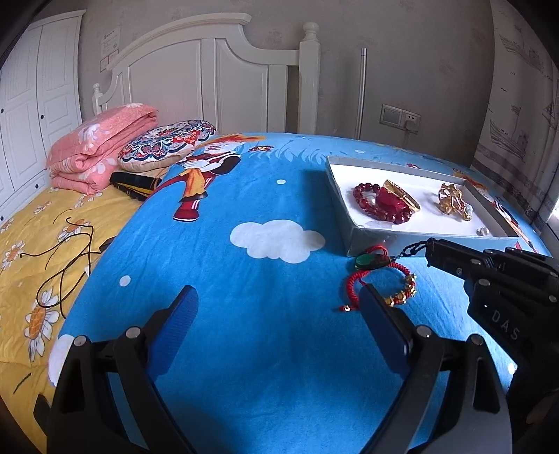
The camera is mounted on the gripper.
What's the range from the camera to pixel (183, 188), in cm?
Looks like 28.2 cm.
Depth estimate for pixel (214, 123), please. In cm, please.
Estimated at 88.5 cm.
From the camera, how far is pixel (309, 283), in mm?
I'd estimate 165 mm.
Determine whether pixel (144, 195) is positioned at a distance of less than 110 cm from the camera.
yes
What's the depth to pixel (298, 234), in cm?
About 21.0 cm from the camera.
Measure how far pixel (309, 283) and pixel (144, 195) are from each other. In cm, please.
Approximately 58.6 cm.
